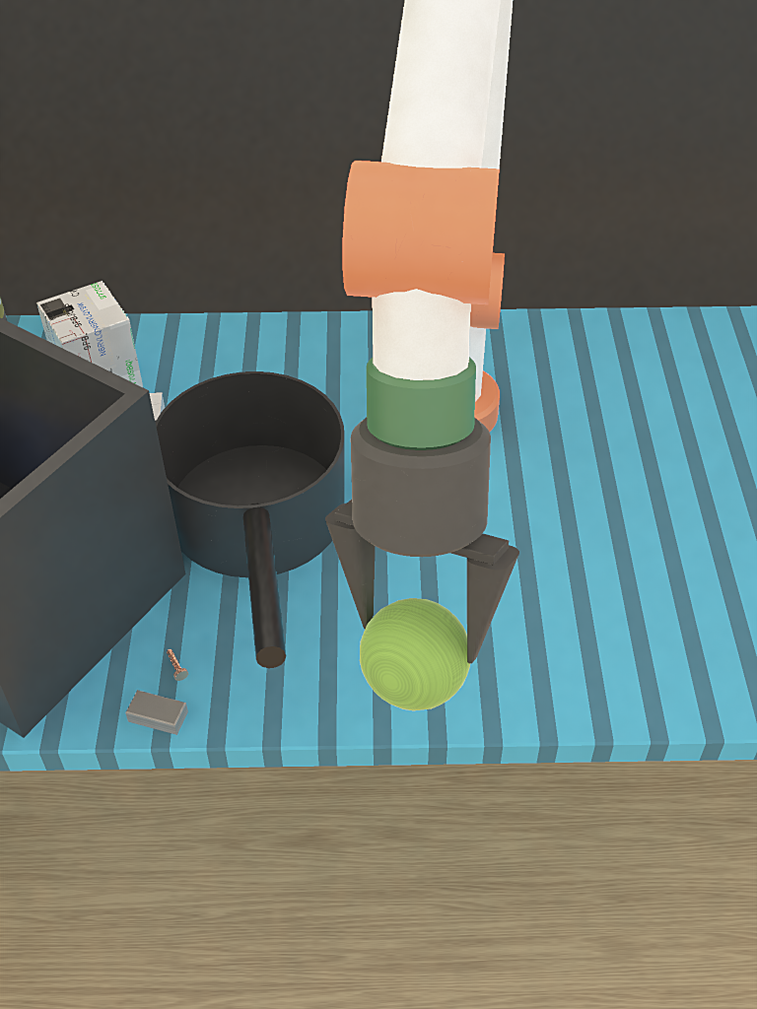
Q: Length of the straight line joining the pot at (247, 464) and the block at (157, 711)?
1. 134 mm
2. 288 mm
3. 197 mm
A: 2
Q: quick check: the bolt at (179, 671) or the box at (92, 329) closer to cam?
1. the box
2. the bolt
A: 2
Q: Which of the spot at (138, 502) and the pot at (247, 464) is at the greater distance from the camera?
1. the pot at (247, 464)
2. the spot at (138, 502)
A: 1
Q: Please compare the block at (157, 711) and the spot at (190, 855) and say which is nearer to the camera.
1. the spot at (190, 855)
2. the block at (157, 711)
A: 2
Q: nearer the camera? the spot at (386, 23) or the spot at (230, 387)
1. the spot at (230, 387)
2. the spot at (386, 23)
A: 1
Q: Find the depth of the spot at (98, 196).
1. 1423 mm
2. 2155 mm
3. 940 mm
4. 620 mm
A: 1
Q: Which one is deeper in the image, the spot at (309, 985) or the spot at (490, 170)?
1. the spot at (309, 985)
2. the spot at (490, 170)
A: 1
